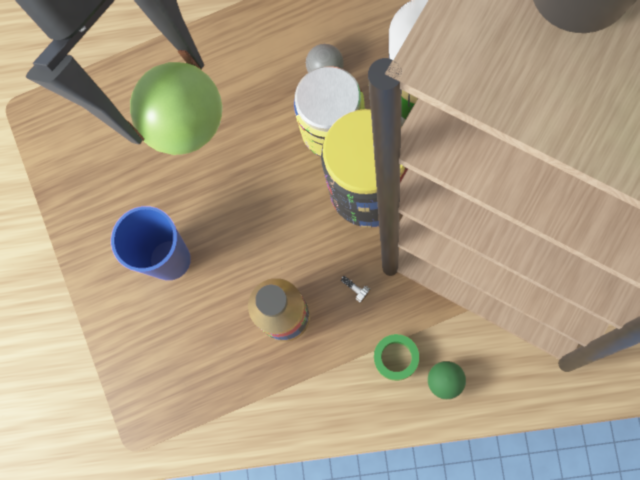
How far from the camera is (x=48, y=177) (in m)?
1.049

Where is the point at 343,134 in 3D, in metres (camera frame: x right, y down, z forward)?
(0.023, -0.102, 0.880)

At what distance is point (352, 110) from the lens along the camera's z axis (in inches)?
36.58

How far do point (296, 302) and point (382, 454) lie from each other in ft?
3.292

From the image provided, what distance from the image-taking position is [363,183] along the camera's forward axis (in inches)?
34.15

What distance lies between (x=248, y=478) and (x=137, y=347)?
3.003 ft

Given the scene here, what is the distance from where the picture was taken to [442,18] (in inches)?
18.73

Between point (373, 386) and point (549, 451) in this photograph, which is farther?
point (549, 451)

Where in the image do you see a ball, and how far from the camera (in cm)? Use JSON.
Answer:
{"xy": [324, 57], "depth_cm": 100.8}

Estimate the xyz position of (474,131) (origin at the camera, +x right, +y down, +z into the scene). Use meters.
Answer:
(0.101, -0.071, 0.598)

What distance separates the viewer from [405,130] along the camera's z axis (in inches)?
23.71

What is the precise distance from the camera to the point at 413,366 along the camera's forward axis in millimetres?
950

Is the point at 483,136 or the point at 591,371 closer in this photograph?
the point at 483,136

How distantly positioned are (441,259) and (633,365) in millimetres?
264

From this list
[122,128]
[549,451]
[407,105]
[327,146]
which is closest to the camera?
[122,128]

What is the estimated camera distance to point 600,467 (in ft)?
5.861

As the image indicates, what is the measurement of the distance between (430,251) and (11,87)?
0.555 metres

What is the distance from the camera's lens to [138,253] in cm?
97.6
